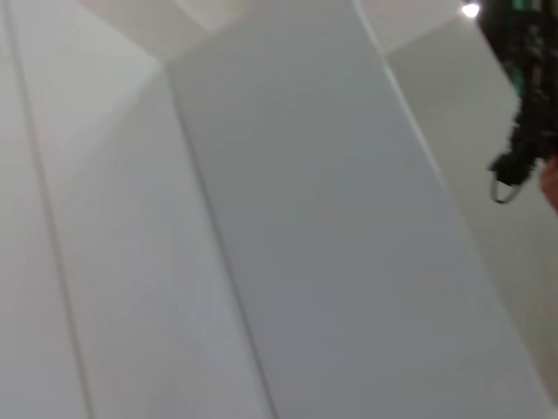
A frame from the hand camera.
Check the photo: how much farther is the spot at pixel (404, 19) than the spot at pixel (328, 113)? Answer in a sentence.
Behind the spot at pixel (328, 113), at a greater camera distance, sits the spot at pixel (404, 19), by 98.4 cm.
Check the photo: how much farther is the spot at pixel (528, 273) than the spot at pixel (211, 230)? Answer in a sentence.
Behind the spot at pixel (211, 230), at a greater camera distance, sits the spot at pixel (528, 273), by 61.2 cm.
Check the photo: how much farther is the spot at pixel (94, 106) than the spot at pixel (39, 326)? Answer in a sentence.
Behind the spot at pixel (39, 326), at a greater camera distance, sits the spot at pixel (94, 106), by 28.2 cm.
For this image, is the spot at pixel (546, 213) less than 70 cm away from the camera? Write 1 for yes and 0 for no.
0
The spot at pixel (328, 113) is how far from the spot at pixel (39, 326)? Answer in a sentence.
The vector from the spot at pixel (39, 326) to the spot at pixel (328, 113) has a length of 59.4 cm.
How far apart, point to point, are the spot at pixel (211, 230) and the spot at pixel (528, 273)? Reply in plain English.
Straight-line distance, the spot at pixel (211, 230) to the spot at pixel (528, 273): 108.4 cm.
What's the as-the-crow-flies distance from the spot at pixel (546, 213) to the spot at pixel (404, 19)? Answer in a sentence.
The direct distance between the spot at pixel (546, 213) and the spot at pixel (404, 19) works out to 83.8 cm.
